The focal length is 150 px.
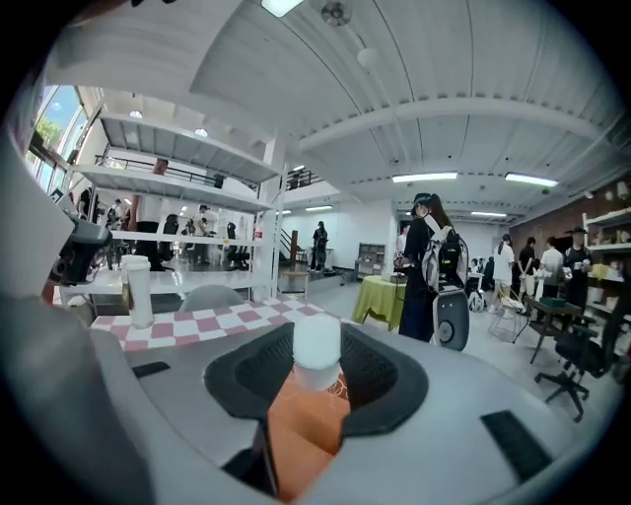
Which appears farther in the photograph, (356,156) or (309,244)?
(309,244)

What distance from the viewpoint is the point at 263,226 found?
184.8cm

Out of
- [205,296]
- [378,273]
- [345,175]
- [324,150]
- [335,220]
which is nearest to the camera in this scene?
[205,296]

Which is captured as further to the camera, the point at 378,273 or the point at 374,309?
the point at 378,273

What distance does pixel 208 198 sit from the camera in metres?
1.307

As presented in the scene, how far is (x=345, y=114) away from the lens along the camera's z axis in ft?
5.585

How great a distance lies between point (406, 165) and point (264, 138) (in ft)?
9.352

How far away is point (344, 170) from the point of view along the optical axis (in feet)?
11.146

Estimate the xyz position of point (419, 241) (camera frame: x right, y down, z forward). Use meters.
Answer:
(0.756, -0.065, 0.972)

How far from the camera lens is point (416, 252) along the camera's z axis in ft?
3.288

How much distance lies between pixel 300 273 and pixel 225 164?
163.9 centimetres

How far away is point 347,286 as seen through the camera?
4291mm

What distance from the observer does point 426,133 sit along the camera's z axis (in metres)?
1.653

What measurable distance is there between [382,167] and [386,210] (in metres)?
1.636

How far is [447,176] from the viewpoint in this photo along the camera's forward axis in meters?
1.977

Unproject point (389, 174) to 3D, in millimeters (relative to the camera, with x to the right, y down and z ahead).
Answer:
(1785, -1863, 3206)

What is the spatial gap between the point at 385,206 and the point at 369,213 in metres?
0.581
